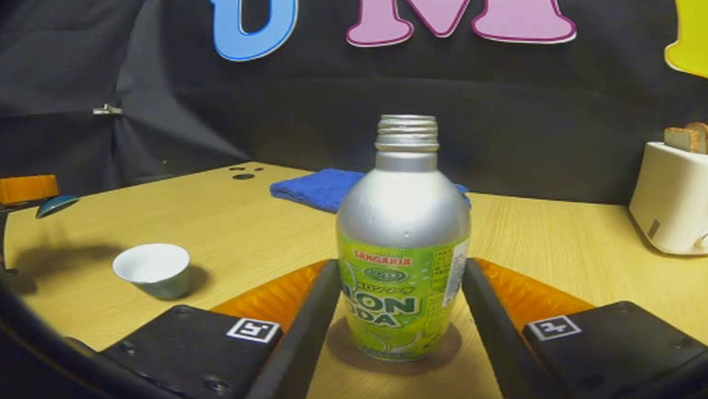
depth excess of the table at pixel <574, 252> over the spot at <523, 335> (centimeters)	18
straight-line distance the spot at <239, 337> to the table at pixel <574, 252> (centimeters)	34
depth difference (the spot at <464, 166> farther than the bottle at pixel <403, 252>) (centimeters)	35
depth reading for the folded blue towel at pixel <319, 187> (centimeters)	47
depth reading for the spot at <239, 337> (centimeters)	7
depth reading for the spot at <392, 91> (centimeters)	45
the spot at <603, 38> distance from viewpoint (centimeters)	20
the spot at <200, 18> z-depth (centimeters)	47
